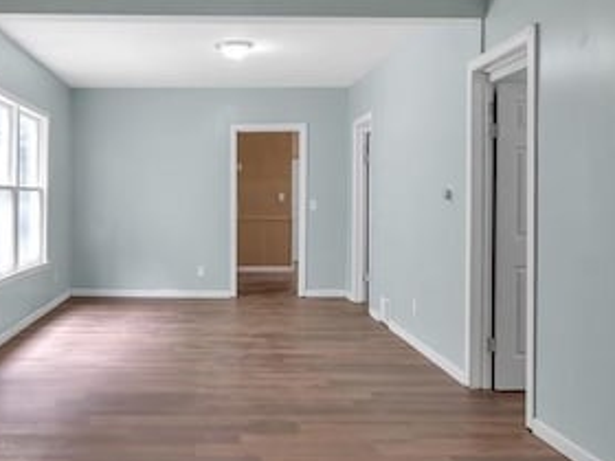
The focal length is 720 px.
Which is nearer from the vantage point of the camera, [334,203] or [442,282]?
[442,282]

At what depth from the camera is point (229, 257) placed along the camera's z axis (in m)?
8.36

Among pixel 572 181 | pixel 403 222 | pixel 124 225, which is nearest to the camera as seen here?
pixel 572 181

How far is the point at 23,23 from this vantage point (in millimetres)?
4520

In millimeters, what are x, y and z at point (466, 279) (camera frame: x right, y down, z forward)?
(943, 298, 4520)

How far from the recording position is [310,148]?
8.42m

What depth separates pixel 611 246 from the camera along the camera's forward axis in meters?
3.06

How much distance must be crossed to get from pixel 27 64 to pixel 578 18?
461 centimetres

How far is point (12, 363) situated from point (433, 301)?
9.84 feet

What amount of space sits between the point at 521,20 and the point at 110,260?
224 inches

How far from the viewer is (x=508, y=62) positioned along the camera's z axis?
4119 millimetres

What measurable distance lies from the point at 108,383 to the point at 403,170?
9.94 ft

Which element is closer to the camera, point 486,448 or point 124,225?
point 486,448

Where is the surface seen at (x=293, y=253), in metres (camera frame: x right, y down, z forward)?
(-0.27, 0.37, 11.54)

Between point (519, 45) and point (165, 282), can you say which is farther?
point (165, 282)

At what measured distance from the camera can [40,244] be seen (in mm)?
6809

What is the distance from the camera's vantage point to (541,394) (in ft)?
12.1

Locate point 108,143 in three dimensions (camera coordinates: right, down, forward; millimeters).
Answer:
(-2332, -1015, 8107)

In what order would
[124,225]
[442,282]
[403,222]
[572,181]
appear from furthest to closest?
[124,225] → [403,222] → [442,282] → [572,181]

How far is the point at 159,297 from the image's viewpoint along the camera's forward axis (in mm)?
8140

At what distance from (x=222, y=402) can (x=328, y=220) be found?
184 inches

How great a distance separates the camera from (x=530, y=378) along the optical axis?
3.77 m

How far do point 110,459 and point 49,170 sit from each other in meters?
4.56
